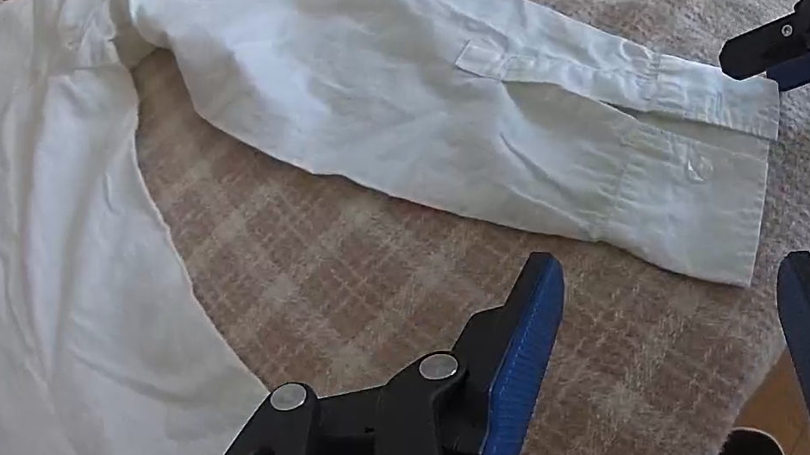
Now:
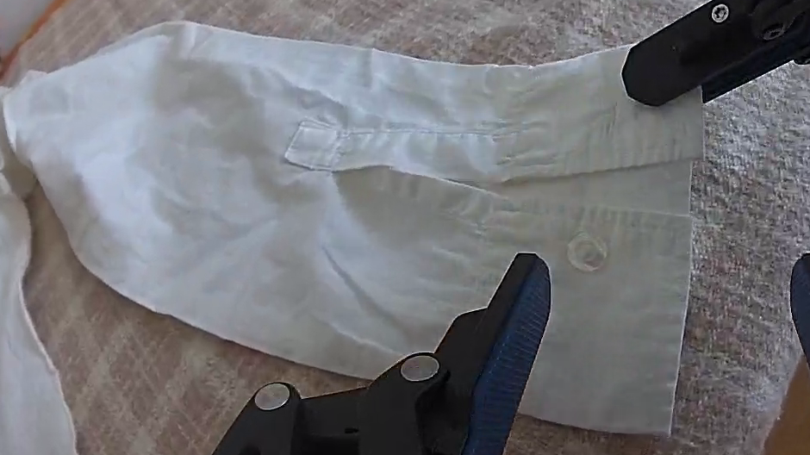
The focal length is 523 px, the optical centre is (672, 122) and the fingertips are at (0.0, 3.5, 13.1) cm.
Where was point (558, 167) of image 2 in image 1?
[684, 112]
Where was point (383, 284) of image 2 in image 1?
[552, 165]
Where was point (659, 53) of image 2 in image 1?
[745, 48]
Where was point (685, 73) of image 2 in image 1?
[762, 63]
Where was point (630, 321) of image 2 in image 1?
[725, 214]
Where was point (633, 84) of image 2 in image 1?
[727, 65]
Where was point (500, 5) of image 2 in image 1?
out of view
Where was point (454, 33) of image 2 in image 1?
out of view
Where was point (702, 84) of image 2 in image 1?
[771, 69]
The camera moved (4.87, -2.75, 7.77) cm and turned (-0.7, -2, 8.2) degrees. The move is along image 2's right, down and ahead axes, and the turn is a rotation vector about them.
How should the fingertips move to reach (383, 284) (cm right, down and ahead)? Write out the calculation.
Match in image 1: (552, 165)
Lens distortion: too large to triangulate
Estimated depth ≈ 14.5 cm
Right of the camera ≈ -9.4 cm
Down from the camera ≈ 5.3 cm
From the fingertips = (right, down, depth) − fingertips = (-9.4, 5.3, 14.5) − (0.0, 3.5, 13.1) = (-9.4, 1.8, 1.4) cm
Would the fingertips close on that exact spot? no
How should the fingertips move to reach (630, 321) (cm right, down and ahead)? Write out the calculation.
Match in image 1: (725, 214)
Lens distortion: small
Without the rotation = (725, 214) rotated by (0.7, 2, -8.2) degrees = (756, 198)
Shift in x = 756 − 630 = 126 px
Pixels from centre = 756 − 672 = 84 px
Depth = (focal length × move right − pixels from centre × move ahead) / shift = (523 × 4.87 − 84 × 7.77) / 126 = (2547.01 − 652.68) / 126 = 1894.33 / 126 = 15.0 cm
Right of the camera ≈ -1.3 cm
Down from the camera ≈ 6.1 cm
From the fingertips = (right, down, depth) − fingertips = (-1.3, 6.1, 15.0) − (0.0, 3.5, 13.1) = (-1.3, 2.6, 1.9) cm
Would the fingertips close on that exact spot? no
